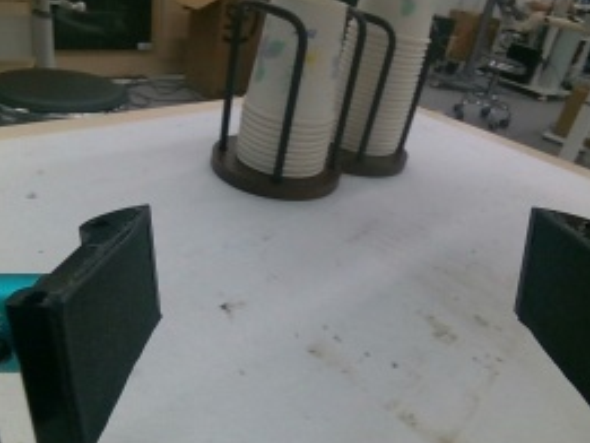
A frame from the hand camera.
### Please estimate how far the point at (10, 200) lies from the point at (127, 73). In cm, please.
273.3

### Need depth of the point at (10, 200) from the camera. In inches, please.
11.8

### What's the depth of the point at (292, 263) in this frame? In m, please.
0.297

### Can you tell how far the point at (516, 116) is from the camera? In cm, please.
358.9

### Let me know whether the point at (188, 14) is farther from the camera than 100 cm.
Yes

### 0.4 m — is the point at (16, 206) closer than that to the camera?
Yes

